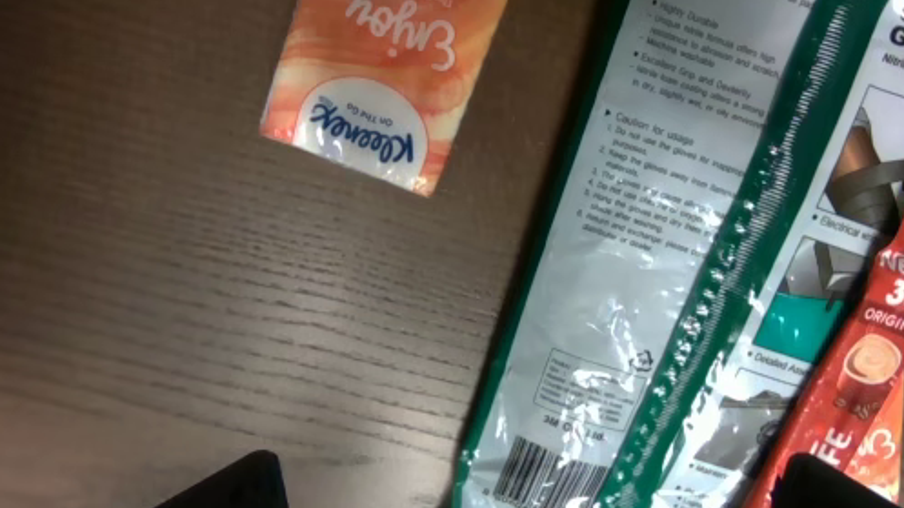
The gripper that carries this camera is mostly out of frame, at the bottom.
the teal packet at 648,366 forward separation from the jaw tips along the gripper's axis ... 97 millimeters.
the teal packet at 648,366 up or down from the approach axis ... Down.
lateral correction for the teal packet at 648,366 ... Right.
